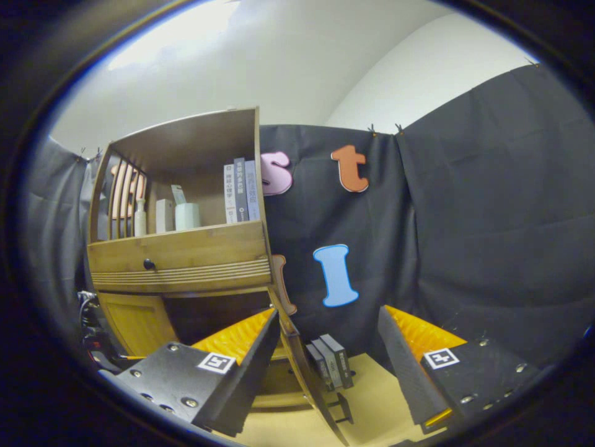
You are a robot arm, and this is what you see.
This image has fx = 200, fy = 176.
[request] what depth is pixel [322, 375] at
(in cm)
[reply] 47.5 centimetres
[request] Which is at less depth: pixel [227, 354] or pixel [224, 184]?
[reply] Pixel [227, 354]
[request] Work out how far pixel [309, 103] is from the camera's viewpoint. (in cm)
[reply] 239.3 centimetres
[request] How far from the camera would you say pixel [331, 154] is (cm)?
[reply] 93.7 centimetres
